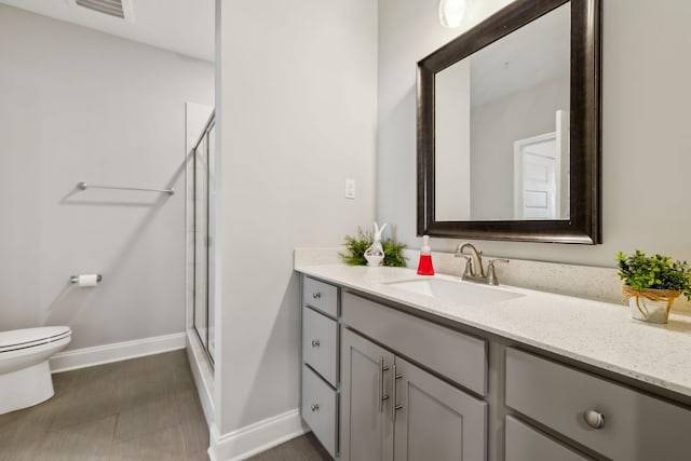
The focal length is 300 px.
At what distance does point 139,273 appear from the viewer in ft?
8.44

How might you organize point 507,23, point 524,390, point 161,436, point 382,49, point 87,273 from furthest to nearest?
point 87,273, point 382,49, point 161,436, point 507,23, point 524,390

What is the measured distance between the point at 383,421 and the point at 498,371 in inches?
20.0

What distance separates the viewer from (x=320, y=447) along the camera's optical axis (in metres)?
1.52

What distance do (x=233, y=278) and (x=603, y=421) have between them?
1.36m

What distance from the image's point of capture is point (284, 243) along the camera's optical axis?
1587 millimetres

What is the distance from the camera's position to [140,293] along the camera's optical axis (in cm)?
258

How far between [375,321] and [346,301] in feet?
0.65

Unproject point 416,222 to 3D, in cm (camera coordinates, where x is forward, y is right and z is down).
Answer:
(168, 39, -4)

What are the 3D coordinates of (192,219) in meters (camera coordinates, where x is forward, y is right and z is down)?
(2.68, -1.35, -0.10)

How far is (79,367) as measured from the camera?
91.3 inches

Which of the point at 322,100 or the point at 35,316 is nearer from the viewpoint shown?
the point at 322,100

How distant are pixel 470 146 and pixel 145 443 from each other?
2166 millimetres

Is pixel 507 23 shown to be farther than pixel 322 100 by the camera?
No

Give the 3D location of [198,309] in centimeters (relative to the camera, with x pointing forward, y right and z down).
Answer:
(243, -118, 63)

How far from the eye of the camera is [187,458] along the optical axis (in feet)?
4.67

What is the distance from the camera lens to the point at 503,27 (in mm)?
1258

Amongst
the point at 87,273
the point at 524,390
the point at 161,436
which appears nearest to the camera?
the point at 524,390

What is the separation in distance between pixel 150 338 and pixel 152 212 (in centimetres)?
109

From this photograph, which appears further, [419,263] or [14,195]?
[14,195]

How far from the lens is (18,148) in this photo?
7.09ft

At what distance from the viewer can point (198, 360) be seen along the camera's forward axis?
2084 mm

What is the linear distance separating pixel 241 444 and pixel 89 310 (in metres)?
1.83
